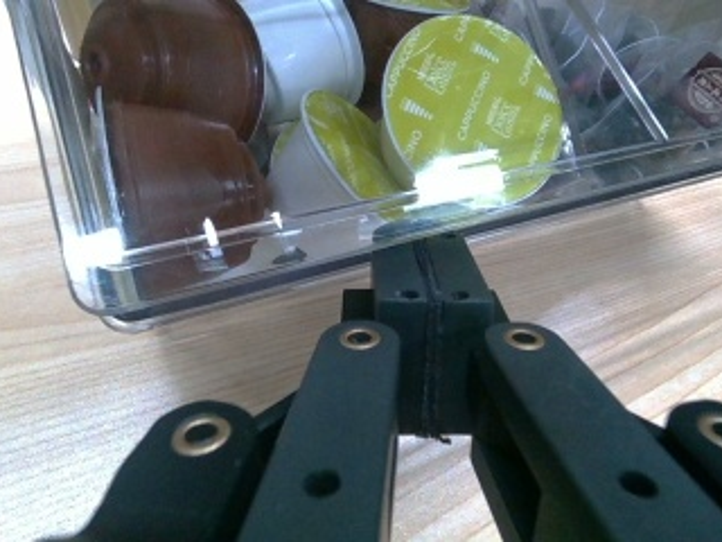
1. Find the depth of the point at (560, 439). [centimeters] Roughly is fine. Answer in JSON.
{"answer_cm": 6}
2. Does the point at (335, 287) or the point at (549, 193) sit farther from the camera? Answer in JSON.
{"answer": "point at (335, 287)"}
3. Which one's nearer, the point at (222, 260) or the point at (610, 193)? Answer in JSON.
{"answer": "point at (222, 260)"}
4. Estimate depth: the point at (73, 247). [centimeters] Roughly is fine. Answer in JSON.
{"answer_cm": 9}
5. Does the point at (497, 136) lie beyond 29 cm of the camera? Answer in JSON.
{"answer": false}
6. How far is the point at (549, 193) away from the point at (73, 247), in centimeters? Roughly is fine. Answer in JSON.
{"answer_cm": 11}
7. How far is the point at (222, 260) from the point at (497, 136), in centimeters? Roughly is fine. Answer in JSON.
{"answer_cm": 8}
